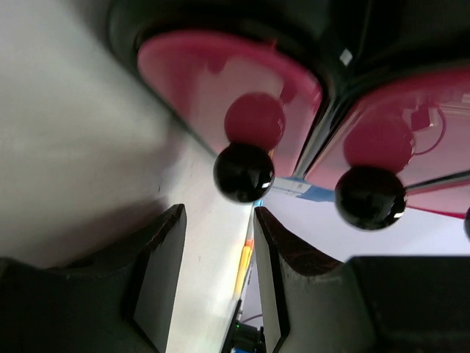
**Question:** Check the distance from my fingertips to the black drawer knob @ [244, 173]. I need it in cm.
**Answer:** 3.6

